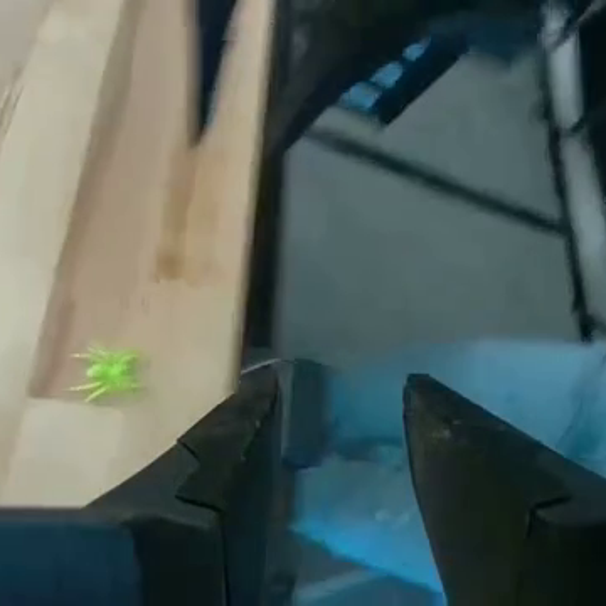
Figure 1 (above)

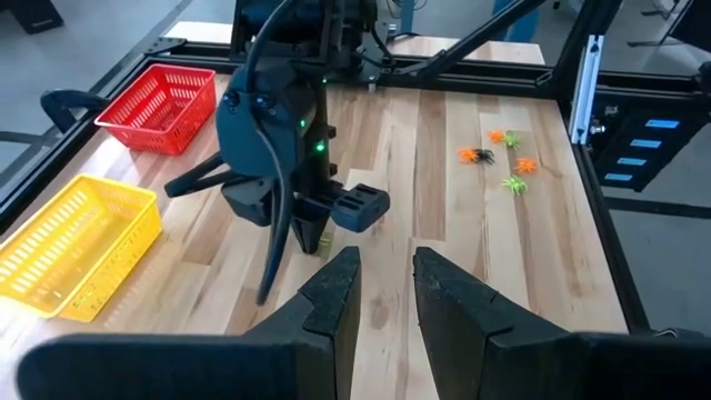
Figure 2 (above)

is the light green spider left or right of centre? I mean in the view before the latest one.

left

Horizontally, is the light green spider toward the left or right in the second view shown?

right

